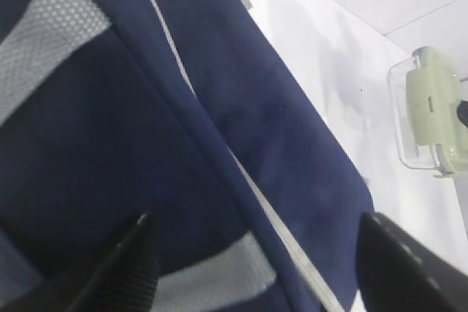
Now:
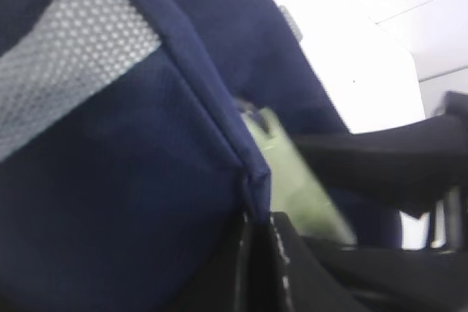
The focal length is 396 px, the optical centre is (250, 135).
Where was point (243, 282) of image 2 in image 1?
on the gripper
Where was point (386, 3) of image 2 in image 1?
[390, 17]
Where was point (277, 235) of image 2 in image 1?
on the gripper
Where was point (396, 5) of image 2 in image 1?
[399, 18]
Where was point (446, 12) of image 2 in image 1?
[450, 22]
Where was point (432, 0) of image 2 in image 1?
[434, 11]
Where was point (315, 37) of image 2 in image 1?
[318, 49]
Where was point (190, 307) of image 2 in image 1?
on the gripper
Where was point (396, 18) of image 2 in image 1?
[401, 31]
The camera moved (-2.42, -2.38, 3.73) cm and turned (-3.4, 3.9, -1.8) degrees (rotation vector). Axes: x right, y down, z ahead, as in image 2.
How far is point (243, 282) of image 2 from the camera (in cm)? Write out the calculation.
Same point in image 1: it moves with the camera, so can't triangulate
Depth by eye: about 8.1 cm
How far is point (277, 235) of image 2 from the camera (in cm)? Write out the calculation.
Same point in image 1: it moves with the camera, so can't triangulate
Depth by eye: about 9.9 cm
